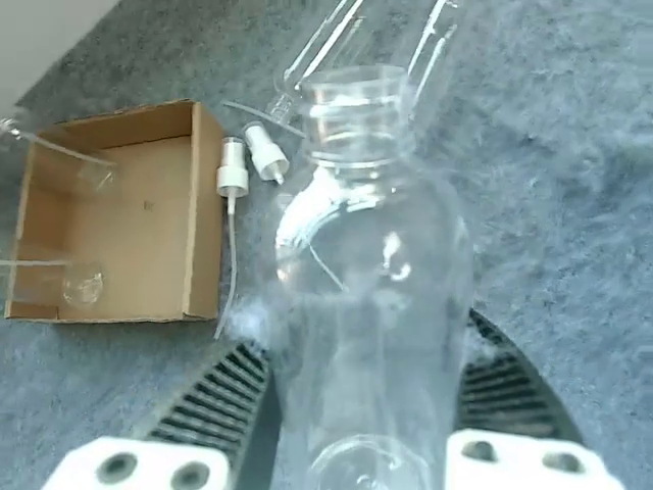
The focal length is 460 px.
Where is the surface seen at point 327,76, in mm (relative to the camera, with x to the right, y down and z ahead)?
(1, -125, 344)

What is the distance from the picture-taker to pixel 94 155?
0.379 meters

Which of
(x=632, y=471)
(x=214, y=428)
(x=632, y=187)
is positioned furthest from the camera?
(x=632, y=187)

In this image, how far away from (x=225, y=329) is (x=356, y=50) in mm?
225

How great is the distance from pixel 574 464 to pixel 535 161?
0.251 metres

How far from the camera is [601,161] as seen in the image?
280 millimetres

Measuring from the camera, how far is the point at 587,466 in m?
0.073

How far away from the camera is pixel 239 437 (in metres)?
0.087

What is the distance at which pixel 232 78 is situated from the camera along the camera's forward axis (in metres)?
0.370

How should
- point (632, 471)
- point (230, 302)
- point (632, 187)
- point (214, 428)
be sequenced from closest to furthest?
1. point (214, 428)
2. point (632, 471)
3. point (632, 187)
4. point (230, 302)

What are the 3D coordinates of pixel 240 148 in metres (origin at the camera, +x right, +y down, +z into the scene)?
(-0.064, -0.071, 0.343)

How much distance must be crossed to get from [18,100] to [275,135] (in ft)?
0.898

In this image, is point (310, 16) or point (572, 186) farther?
point (310, 16)

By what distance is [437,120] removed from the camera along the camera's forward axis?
314mm

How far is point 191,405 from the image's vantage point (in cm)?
9.1

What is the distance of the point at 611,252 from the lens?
10.60 inches

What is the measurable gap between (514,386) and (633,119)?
260 millimetres

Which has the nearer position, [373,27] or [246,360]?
[246,360]

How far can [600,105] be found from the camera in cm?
28.6

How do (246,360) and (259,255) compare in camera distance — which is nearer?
(246,360)

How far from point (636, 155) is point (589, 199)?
0.037 meters

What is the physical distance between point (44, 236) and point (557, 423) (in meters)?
0.390

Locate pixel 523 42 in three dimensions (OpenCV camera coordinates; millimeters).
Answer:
(131, -134, 307)
